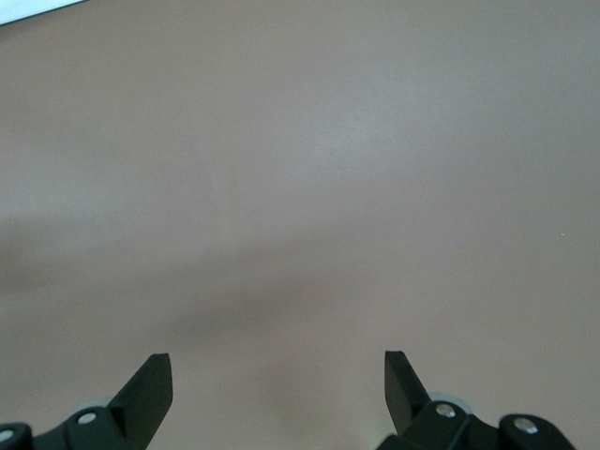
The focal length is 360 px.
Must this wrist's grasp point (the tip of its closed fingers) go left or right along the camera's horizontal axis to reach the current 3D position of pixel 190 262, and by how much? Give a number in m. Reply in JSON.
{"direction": "left", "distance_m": 0.191}

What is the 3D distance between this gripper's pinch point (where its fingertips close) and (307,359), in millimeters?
540

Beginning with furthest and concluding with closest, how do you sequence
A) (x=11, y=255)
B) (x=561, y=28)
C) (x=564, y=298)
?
(x=11, y=255) → (x=564, y=298) → (x=561, y=28)

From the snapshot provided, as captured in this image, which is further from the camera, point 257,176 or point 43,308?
point 43,308

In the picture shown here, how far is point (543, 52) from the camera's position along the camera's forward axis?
579 mm

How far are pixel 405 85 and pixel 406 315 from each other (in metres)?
0.396

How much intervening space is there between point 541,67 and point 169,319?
773 mm

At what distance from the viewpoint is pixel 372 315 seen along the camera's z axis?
0.652 metres

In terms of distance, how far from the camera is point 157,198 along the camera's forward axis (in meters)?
0.644

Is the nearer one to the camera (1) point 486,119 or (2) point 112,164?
(1) point 486,119

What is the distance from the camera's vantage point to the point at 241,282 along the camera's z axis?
0.658 meters

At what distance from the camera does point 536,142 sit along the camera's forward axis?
59.8 cm

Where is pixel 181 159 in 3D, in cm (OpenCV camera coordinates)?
(-21.1, -11.7, 63.3)

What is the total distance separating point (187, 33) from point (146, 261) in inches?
15.83

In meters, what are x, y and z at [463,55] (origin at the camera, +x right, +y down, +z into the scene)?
(0.263, -0.278, 0.586)

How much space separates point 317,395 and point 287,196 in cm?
37.6

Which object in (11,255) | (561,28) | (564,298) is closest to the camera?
(561,28)

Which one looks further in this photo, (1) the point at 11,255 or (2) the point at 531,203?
(1) the point at 11,255

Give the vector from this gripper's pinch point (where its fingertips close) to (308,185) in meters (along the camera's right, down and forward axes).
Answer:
(0.022, -0.132, 0.468)

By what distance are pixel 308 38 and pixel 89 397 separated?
0.780 meters

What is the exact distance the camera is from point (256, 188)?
63.8cm

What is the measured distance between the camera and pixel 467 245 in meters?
0.629

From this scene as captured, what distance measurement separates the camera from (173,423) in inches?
27.71

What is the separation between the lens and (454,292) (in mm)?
639

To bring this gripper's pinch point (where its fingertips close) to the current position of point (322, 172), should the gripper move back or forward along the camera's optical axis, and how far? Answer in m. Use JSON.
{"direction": "forward", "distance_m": 0.466}

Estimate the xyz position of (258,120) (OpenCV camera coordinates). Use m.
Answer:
(-0.075, -0.181, 0.620)

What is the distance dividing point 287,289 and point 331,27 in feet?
1.476
